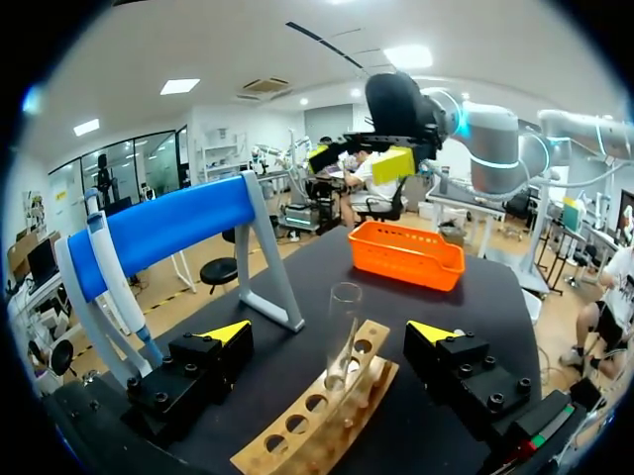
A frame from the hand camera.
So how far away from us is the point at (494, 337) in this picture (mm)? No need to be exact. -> 286
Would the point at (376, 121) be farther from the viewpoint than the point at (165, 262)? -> no
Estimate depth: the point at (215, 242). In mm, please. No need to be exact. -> 2637
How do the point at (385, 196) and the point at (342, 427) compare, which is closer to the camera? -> point at (342, 427)
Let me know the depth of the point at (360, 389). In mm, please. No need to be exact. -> 217
